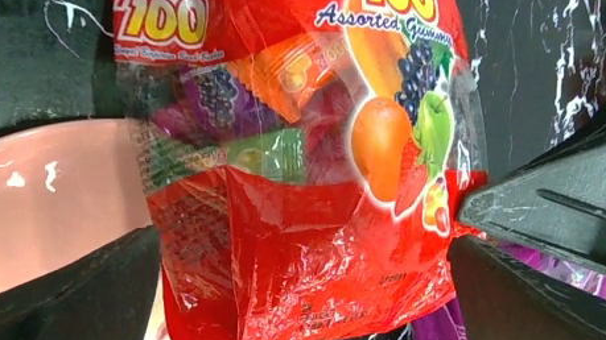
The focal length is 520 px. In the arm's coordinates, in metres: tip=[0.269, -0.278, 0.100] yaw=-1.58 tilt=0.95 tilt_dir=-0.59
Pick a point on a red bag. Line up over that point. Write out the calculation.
Red bag: pixel (295, 77)
Going straight down, the gripper lands at: (290, 241)
Error right in the image ~ 0.008 m
Error up in the image ~ 0.050 m
Image right, in the arm's axes = (cos(yaw), sin(yaw)) = (cos(-1.58), sin(-1.58)) = (-0.009, -1.000)
Image up, in the arm's axes = (-sin(yaw), cos(yaw)) = (1.000, -0.009)
Move = error right * image right + error up * image up = 0.008 * (-0.009, -1.000) + 0.050 * (1.000, -0.009) = (0.050, -0.008) m
New position = tip + move = (0.269, -0.278) + (0.050, -0.008) = (0.319, -0.286) m
Distance to move = sqrt(0.050**2 + (-0.008)**2) = 0.051 m
Lined up already (within 0.02 m)? 0.051 >= 0.02, so no
